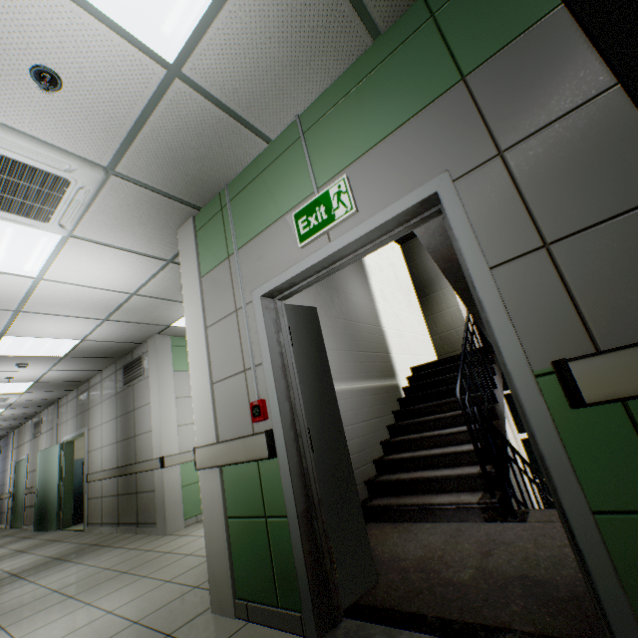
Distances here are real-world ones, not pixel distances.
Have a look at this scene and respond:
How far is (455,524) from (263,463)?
1.96 meters

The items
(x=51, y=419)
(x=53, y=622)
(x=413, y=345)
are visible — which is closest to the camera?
(x=53, y=622)

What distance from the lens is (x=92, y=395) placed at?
25.0ft

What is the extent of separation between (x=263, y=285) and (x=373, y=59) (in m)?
1.63

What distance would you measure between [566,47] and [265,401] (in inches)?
96.0

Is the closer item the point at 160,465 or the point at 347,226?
the point at 347,226

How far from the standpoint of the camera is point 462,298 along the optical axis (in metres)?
4.62

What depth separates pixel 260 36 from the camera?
187 cm

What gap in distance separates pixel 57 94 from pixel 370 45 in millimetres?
1948

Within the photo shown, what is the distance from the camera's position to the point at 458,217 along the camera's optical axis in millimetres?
1551

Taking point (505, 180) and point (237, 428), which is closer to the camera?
point (505, 180)

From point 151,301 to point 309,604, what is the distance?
13.7 feet

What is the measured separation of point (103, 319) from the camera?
492 centimetres

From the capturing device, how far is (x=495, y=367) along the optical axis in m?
4.90

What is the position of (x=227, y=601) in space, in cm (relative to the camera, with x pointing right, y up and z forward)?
(-64, -197, 223)

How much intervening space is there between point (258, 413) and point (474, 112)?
2163 mm

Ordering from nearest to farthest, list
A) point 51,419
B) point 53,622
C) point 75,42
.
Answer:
1. point 75,42
2. point 53,622
3. point 51,419

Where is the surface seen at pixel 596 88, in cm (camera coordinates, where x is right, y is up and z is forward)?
(112, 93, 129)

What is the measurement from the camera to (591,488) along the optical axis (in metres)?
1.17

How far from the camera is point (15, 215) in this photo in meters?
2.63

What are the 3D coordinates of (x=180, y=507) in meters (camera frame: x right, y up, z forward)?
(-2.26, -3.10, 5.23)

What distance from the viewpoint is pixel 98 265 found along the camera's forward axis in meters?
3.60

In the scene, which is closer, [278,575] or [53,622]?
[278,575]
